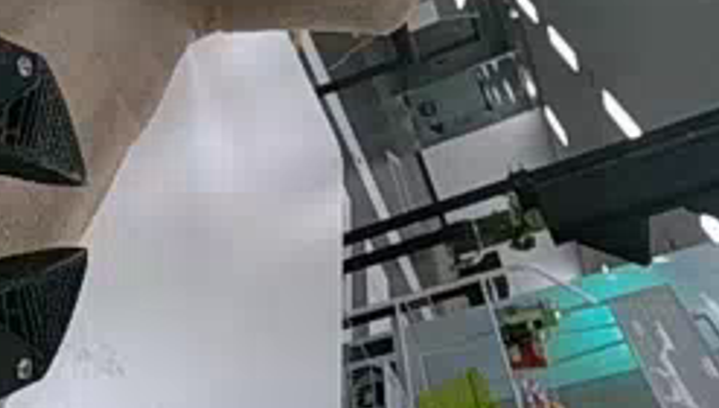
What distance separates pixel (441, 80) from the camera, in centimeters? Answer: 958.8 centimeters
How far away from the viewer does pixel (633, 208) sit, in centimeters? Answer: 215.1 centimeters
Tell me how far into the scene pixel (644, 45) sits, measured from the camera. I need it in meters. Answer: 5.157 meters
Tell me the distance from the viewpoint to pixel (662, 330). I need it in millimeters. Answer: 1933 millimeters
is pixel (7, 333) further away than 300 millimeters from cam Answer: nope
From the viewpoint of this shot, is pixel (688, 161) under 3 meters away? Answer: yep
